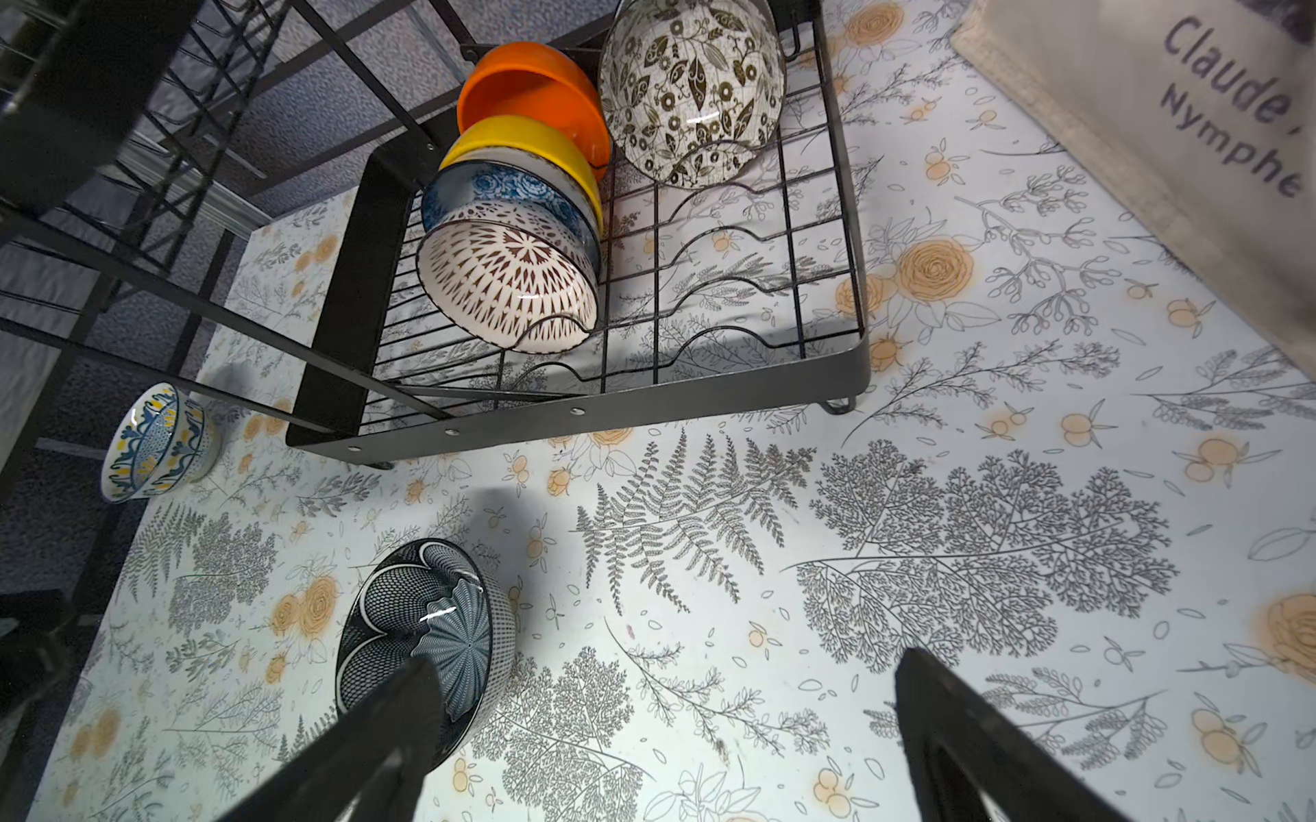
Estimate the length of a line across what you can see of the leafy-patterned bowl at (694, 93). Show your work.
Real size ≈ 12.3 cm
Edge pixels: (600, 94), (784, 94)
Apparent size = 784 − 600 = 184 px
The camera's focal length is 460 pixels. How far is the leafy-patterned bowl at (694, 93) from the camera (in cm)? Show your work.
Depth = focal length × real size / apparent size = 460 × 12.3 / 184 = 30.8 cm
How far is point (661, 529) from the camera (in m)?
0.283
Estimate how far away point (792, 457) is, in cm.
26.5
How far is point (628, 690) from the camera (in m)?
0.260
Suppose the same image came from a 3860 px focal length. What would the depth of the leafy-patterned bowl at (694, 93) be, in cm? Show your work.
Depth = focal length × real size / apparent size = 3860 × 12.3 / 184 = 258.0 cm
